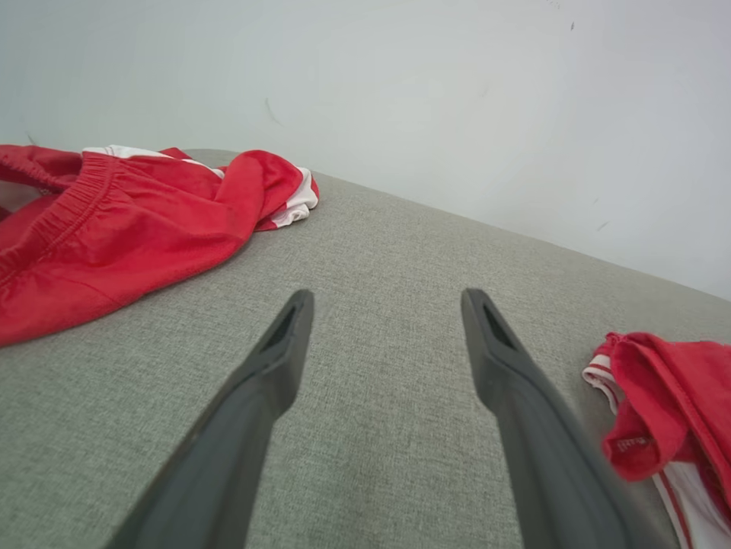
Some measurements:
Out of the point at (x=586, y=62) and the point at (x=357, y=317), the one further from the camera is the point at (x=586, y=62).
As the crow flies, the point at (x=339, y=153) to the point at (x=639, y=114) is 431 mm.
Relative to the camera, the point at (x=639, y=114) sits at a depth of 482 mm.
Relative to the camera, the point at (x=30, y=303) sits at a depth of 175 mm.
